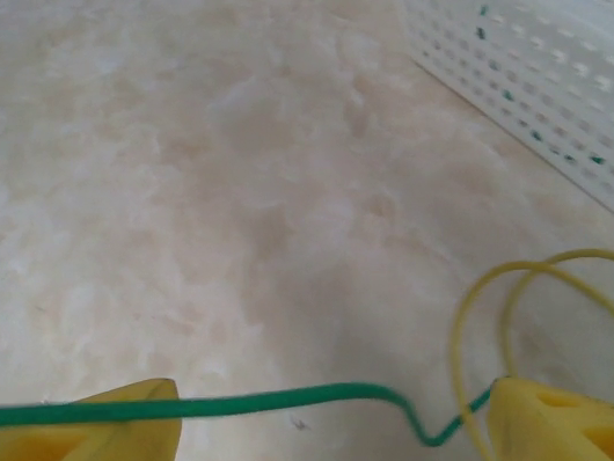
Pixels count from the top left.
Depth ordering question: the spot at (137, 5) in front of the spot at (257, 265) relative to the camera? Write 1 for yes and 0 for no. 0
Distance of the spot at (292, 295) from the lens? 8.3 in
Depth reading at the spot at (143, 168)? 10.2 in
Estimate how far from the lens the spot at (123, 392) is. 3.5 in
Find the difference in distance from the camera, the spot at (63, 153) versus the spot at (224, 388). 3.2 in
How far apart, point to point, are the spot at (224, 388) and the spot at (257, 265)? 2.3 in
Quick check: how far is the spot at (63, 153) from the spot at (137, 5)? 5.9 in
